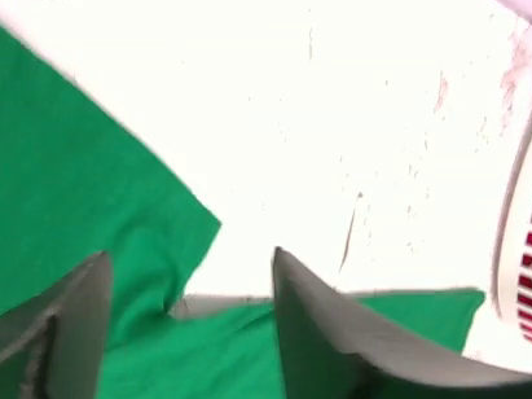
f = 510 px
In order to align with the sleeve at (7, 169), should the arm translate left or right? left
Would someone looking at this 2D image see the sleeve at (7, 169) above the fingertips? yes
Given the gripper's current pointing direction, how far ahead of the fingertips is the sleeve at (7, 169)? 7.5 cm
